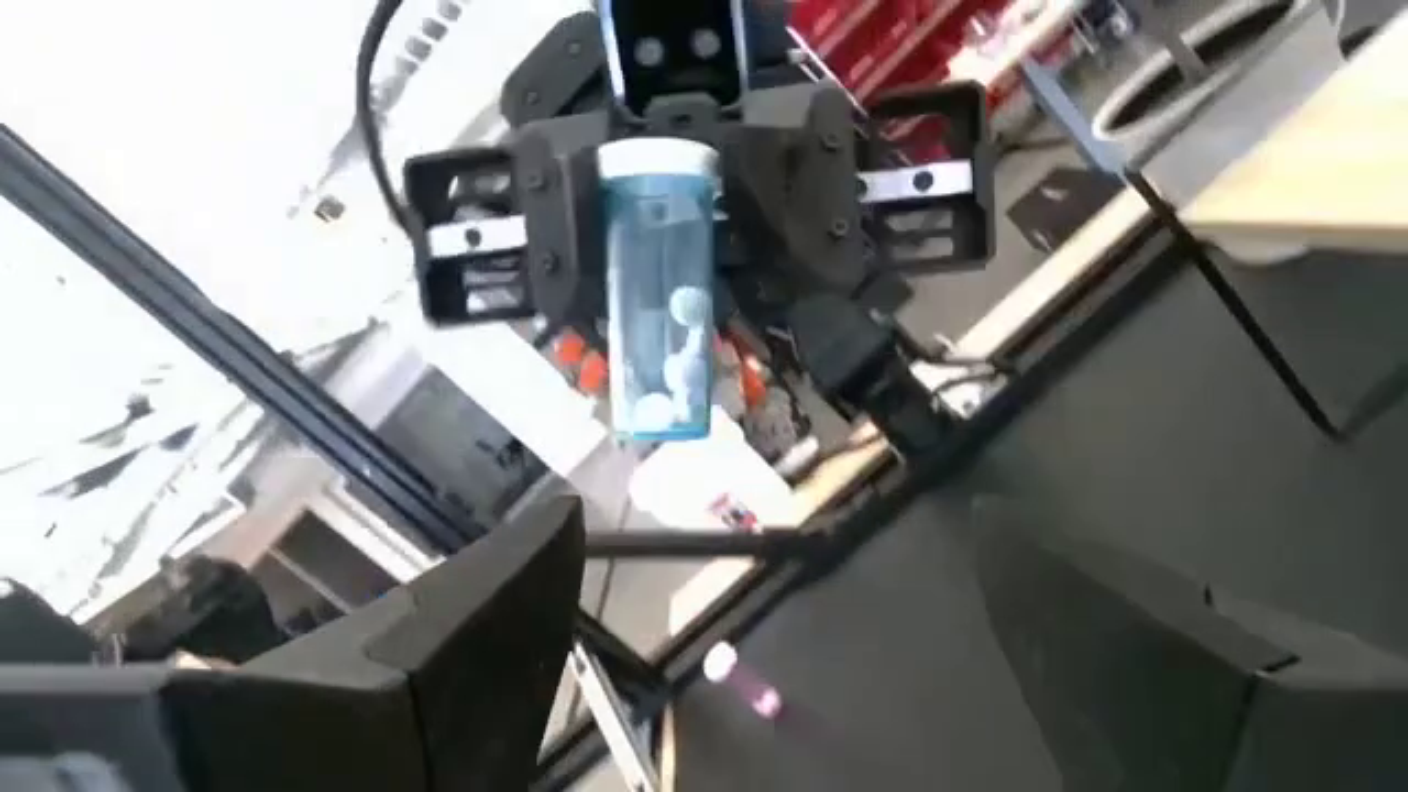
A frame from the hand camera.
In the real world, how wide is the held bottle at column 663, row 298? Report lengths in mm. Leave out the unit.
23
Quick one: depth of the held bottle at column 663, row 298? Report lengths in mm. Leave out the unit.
150
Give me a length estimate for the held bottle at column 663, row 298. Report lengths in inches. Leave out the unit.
2.5
